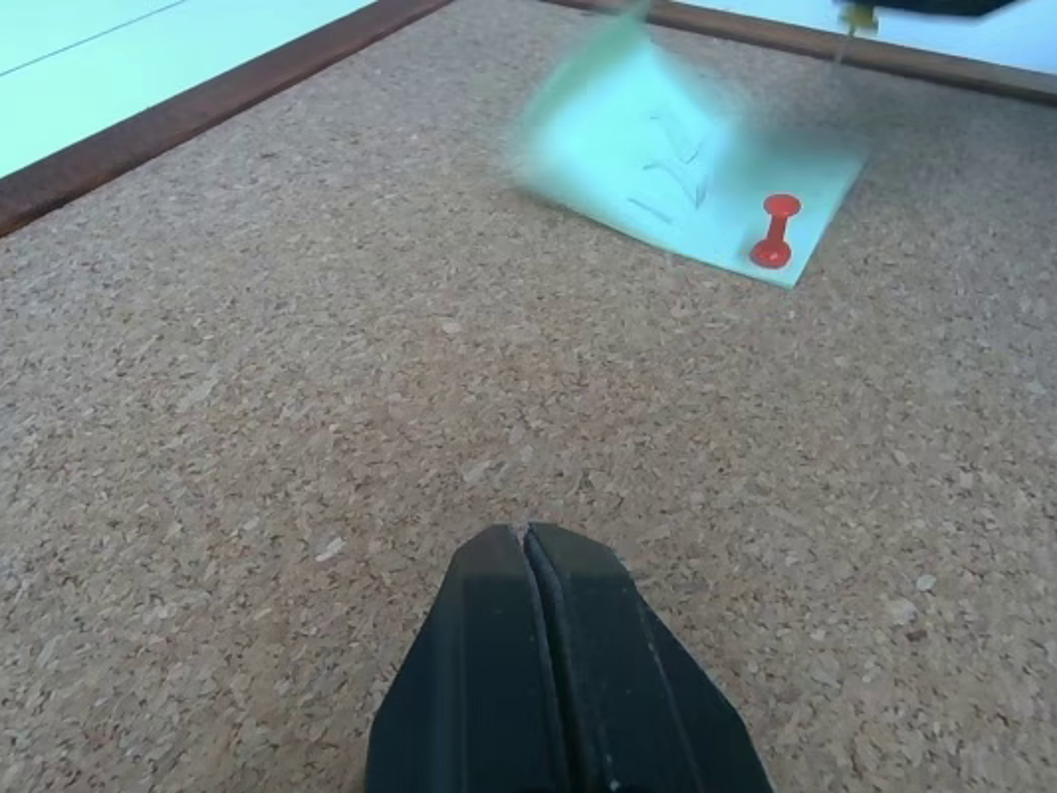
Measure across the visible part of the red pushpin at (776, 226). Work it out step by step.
True size ~ 1.4 cm
Edge pixels: (768, 265), (783, 196)
Apparent size = sqrt((783 - 768)**2 + (265 - 196)**2) = 71 px
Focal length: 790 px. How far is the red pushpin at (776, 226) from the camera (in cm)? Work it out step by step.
Distance = focal length * true size / apparent size = 790 * 1.4 / 71 = 15.6 cm
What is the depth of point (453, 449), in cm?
12.4
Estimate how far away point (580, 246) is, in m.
0.16
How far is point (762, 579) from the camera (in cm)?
10.8
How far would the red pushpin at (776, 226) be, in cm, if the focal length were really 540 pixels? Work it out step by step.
Distance = focal length * true size / apparent size = 540 * 1.4 / 71 = 10.6 cm
